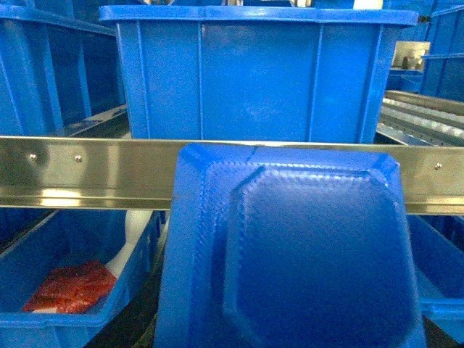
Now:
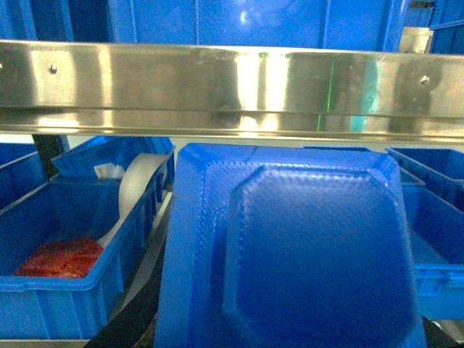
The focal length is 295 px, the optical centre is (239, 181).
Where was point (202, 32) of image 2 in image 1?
[206, 127]
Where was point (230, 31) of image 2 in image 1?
[229, 127]
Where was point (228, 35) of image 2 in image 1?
[227, 130]
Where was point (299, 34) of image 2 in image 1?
[288, 128]
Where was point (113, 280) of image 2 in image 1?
hidden
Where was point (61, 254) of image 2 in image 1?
[73, 280]
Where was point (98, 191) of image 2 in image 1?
[106, 215]
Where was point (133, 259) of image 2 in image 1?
[139, 286]
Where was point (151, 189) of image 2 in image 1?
[155, 216]
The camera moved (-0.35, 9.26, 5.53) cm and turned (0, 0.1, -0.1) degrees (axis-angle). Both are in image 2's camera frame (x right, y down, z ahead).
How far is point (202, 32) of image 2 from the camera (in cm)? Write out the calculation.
Same point in image 1: (206, 127)
Lens distortion: small
With the camera's turn undone = (206, 127) rotated by (0, -0.1, 0.1) degrees = (206, 127)
Parallax in y = 127 − 32 = 95 px
Pixels from centre = 127 − 181 = -54 px
Depth = (focal length × move down − pixels from centre × move ahead) / parallax = (295 × 9.26 − (-54) × 5.53) / 95 = (2731.7 − (-298.62)) / 95 = 3030.32 / 95 = 31.9 cm
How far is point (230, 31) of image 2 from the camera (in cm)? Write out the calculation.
Same point in image 1: (229, 127)
Lens distortion: small
With the camera's turn undone = (229, 127) rotated by (0, -0.1, 0.1) degrees = (229, 127)
Parallax in y = 127 − 31 = 96 px
Pixels from centre = 127 − 181 = -54 px
Depth = (focal length × move down − pixels from centre × move ahead) / parallax = (295 × 9.26 − (-54) × 5.53) / 96 = (2731.7 − (-298.62)) / 96 = 3030.32 / 96 = 31.6 cm
